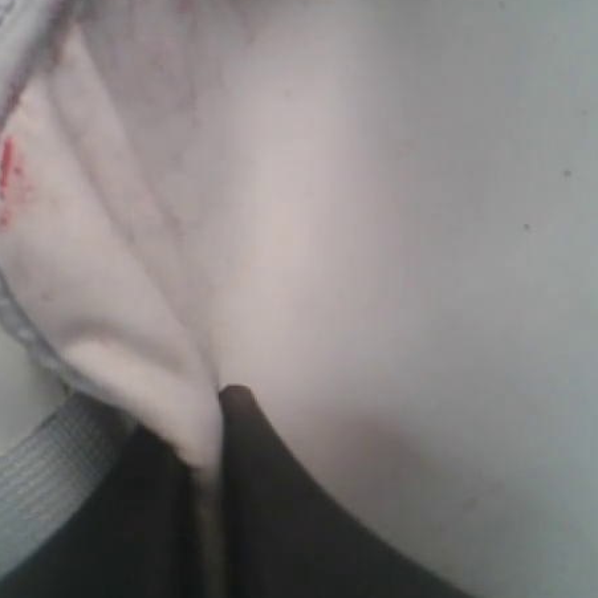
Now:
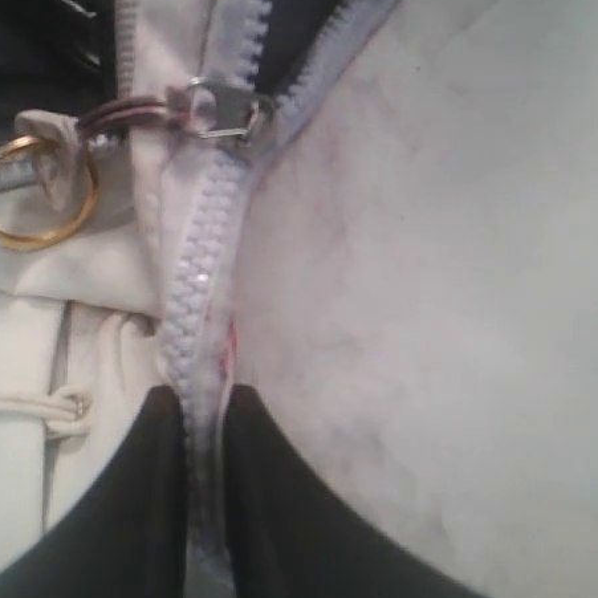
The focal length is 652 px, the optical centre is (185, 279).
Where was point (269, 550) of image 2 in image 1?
on the gripper
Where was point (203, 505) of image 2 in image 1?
on the gripper
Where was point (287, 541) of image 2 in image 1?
on the gripper
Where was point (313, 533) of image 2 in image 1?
on the gripper
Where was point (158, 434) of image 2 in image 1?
on the gripper
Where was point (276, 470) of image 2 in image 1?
on the gripper
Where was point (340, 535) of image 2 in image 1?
on the gripper
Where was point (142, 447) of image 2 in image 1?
on the gripper
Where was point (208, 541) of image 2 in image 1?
on the gripper
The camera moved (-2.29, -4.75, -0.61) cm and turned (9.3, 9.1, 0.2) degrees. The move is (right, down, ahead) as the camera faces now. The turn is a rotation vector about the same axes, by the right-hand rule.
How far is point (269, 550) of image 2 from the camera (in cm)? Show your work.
Same point in image 1: it moves with the camera, so can't triangulate
Estimated depth ≈ 7.0 cm
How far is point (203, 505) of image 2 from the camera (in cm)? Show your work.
Same point in image 1: it moves with the camera, so can't triangulate
Estimated depth ≈ 10.3 cm
